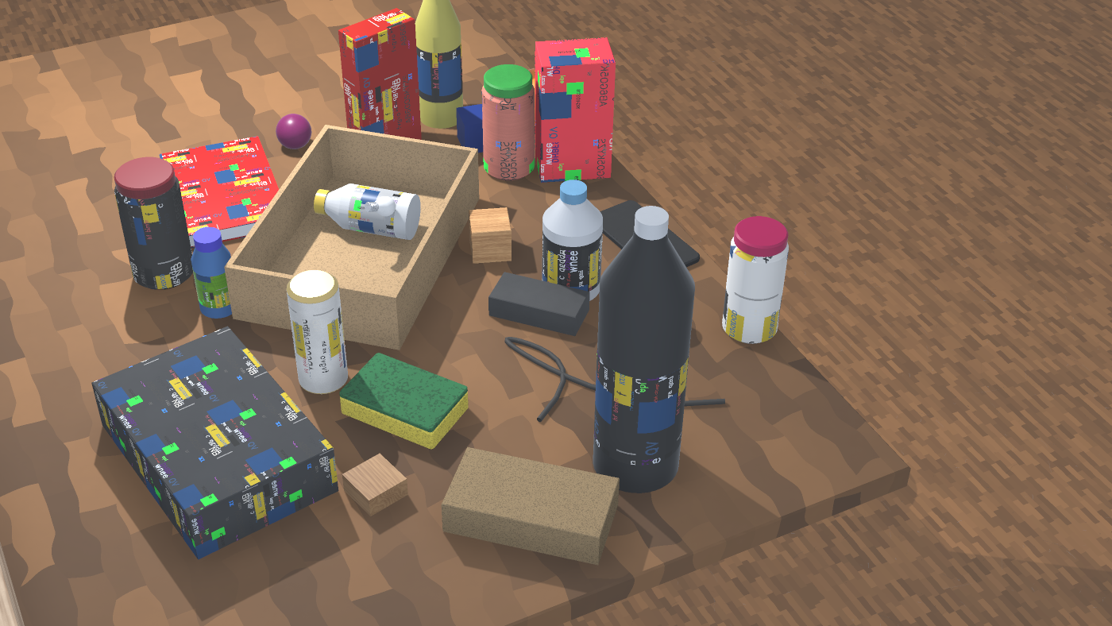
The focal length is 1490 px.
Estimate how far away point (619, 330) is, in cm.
136.2
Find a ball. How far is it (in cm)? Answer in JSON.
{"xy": [293, 131], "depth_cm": 192.2}
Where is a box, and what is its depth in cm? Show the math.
Location: (538, 303)
Edge pixels: (492, 292), (586, 315)
Apparent size = √((586 − 492)² + (315 − 292)²) = 97 px
Real size ≈ 11.1 cm
Distance = focal length × real size / apparent size = 1490 × 11.1 / 97 = 170.5 cm
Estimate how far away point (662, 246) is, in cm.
132.9
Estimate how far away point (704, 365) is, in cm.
163.7
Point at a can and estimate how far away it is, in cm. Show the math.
Location: (318, 331)
Edge pixels: (292, 334), (342, 329)
Apparent size = √((342 − 292)² + (334 − 329)²) = 50 px
Real size ≈ 5.1 cm
Distance = focal length × real size / apparent size = 1490 × 5.1 / 50 = 152.0 cm
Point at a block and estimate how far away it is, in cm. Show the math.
Location: (375, 484)
Edge pixels: (352, 497), (397, 471)
Apparent size = √((397 − 352)² + (497 − 471)²) = 52 px
Real size ≈ 5.1 cm
Distance = focal length × real size / apparent size = 1490 × 5.1 / 52 = 146.1 cm
